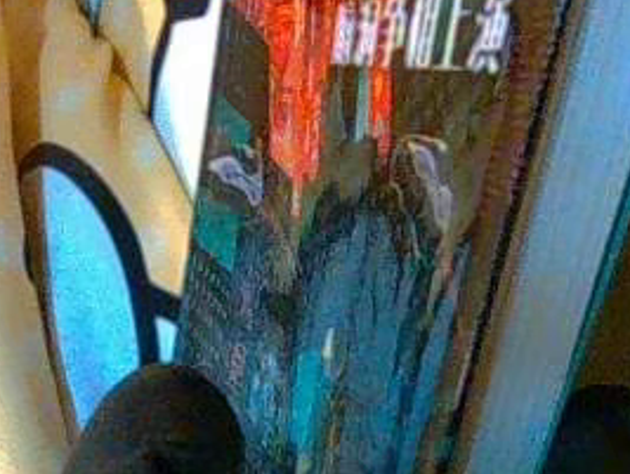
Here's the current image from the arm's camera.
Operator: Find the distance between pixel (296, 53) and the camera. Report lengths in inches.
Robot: 5.3 in.
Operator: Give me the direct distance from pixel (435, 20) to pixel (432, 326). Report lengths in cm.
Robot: 2.7 cm.
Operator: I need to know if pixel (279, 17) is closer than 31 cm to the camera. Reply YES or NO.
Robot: YES.
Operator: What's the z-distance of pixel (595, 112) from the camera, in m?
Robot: 0.075 m.
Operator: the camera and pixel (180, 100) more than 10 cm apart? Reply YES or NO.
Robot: YES.
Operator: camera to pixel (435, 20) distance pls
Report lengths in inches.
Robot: 3.5 in.
